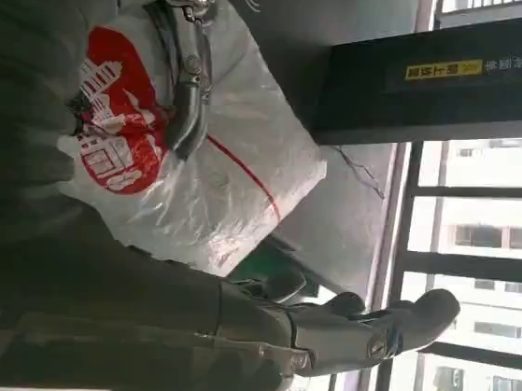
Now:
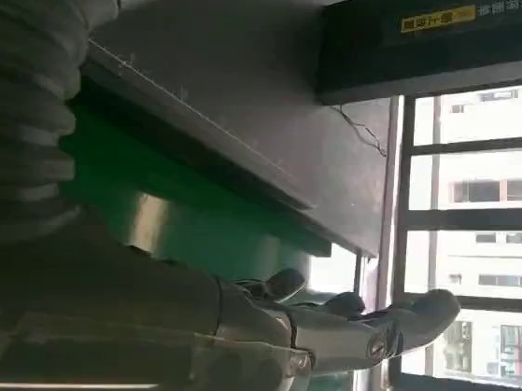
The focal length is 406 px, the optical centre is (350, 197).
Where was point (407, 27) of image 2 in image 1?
[412, 75]
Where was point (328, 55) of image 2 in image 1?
[330, 95]
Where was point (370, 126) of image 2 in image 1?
[369, 167]
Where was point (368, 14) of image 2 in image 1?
[374, 59]
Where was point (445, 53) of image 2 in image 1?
[448, 105]
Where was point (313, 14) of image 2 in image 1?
[315, 52]
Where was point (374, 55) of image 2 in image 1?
[377, 100]
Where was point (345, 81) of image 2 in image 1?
[345, 123]
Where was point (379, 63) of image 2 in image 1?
[381, 109]
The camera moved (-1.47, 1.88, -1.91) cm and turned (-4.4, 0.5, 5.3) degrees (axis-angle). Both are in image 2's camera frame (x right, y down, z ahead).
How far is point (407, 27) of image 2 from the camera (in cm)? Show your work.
In image 1: (412, 75)
Lens distortion: small
Corrected for the turn = (412, 75) rotated by (4.4, -0.5, -5.3) degrees = (397, 35)
Shift in x = 397 - 407 = -10 px
Pixels from centre = 397 - 350 = 47 px
Depth = (focal length × move right - pixels from centre × move ahead) / shift = (406 × (-1.47) - 47 × (-1.91)) / (-10) = (-596.82 - (-89.77)) / (-10) = -507.05 / (-10) = 50.7 cm
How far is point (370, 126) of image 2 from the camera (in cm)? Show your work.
In image 1: (369, 167)
Lens distortion: small
Corrected for the turn = (369, 167) rotated by (4.4, -0.5, -5.3) degrees = (361, 134)
Shift in x = 361 - 370 = -9 px, too small to triangulate
Depth ≈ 79.5 cm
